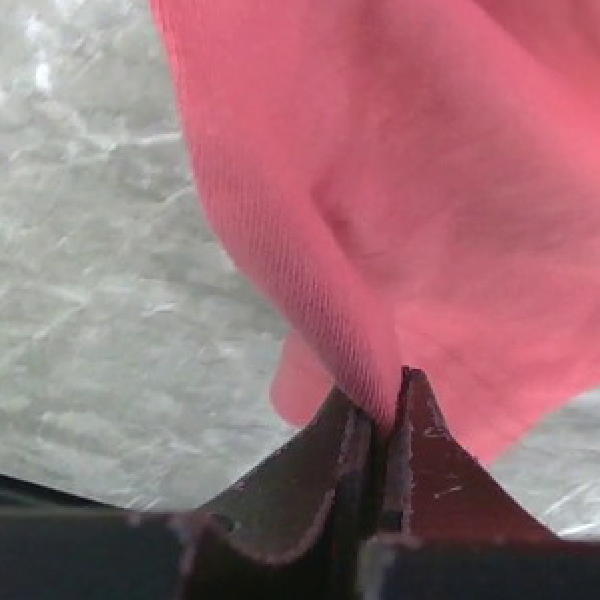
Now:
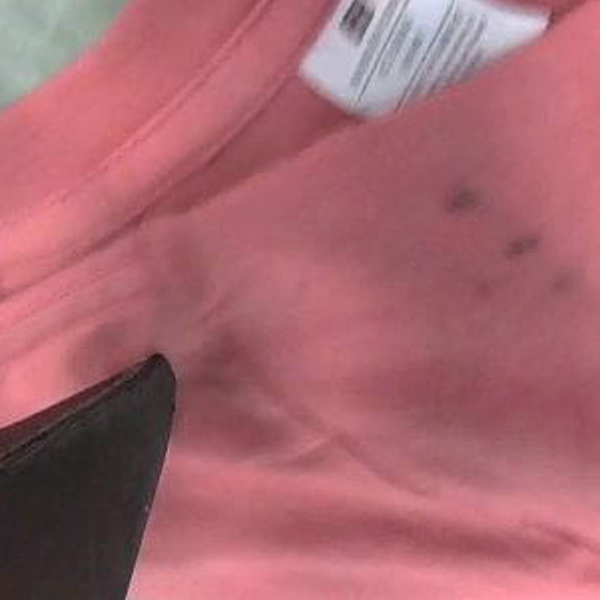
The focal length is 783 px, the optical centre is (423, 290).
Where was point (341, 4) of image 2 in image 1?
out of view
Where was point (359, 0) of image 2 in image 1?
out of view
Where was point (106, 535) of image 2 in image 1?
on the gripper
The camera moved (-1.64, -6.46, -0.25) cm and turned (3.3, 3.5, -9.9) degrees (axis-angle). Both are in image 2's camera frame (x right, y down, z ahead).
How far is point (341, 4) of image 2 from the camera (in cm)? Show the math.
Same point in image 1: out of view, so can't triangulate
Estimated depth: about 12.3 cm
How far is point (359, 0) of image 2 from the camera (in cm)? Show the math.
Same point in image 1: out of view, so can't triangulate
Estimated depth: about 12.2 cm
